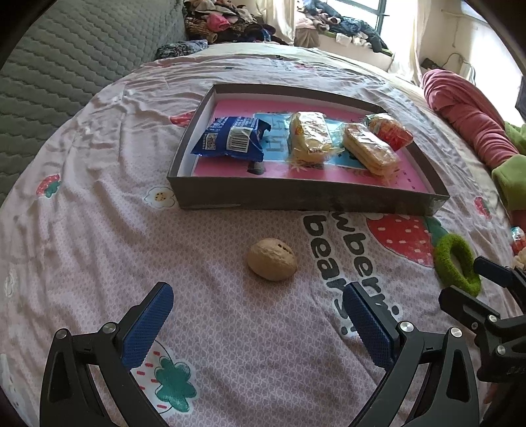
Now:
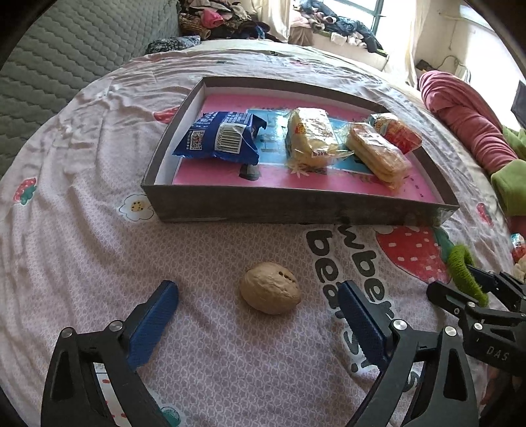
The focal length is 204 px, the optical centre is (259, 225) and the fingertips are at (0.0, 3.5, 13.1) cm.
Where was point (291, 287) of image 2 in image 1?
[288, 256]
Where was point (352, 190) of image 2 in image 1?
[345, 182]
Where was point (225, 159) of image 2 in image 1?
[235, 157]
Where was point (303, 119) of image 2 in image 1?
[302, 122]
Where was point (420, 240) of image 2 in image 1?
[410, 226]
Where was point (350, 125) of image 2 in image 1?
[345, 126]
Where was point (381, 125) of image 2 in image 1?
[374, 125]
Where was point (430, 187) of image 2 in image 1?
[422, 180]
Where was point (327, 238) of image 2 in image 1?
[322, 222]
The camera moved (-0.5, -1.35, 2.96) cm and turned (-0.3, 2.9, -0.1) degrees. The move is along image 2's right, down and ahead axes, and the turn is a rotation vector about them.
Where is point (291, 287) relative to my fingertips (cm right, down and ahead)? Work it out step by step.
Match in image 1: (288, 256)
Lens distortion: small
With the camera's turn undone = (288, 256) rotated by (0.3, -2.9, 0.1) degrees = (277, 255)
Parallax in y = 255 - 287 = -32 px
Pixels from centre = 255 - 225 = 30 px
Depth = (focal length * move down - pixels from centre * move ahead) / parallax = (204 * (-1.35) - 30 * 2.96) / (-32) = (-275.4 - 88.8) / (-32) = -364.2 / (-32) = 11.4 cm
Right of the camera = (x - centre x) * depth / focal length = (291 - 259) * 11.4 / 204 = 1.8 cm
Down from the camera = (y - centre y) * depth / focal length = (287 - 225) * 11.4 / 204 = 3.5 cm
From the fingertips = (right, down, depth) - fingertips = (1.8, 3.5, 11.4) - (0.0, 3.5, 13.1) = (1.8, 0.0, -1.7) cm
Would the fingertips close on that exact spot? yes
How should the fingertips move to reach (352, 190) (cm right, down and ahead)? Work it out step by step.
Match in image 1: (345, 182)
Lens distortion: small
With the camera's turn undone = (345, 182) rotated by (0.3, -2.9, 0.1) degrees = (333, 182)
Parallax in x = 333 - 352 = -19 px
Pixels from centre = 333 - 259 = 74 px
Depth = (focal length * move right - pixels from centre * move ahead) / parallax = (204 * (-0.5) - 74 * 2.96) / (-19) = (-102 - 219.04) / (-19) = -321.04 / (-19) = 16.9 cm
Right of the camera ~ 8.4 cm
Down from the camera ~ -3.2 cm
From the fingertips = (right, down, depth) - fingertips = (8.4, -3.2, 16.9) - (0.0, 3.5, 13.1) = (8.4, -6.7, 3.8) cm
Would the fingertips close on that exact spot? no
